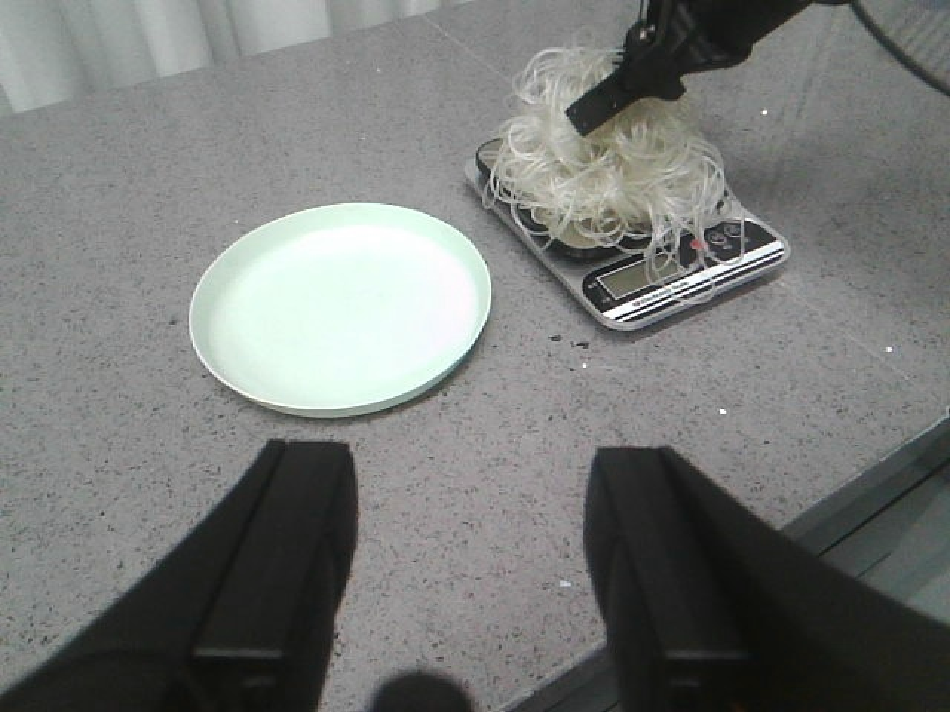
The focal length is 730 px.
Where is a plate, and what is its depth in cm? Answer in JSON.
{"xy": [337, 310], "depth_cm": 45.7}
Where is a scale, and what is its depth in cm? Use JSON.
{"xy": [612, 282], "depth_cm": 45.1}
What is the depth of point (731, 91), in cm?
66.1
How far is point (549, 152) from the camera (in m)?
0.47
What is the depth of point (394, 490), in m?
0.37
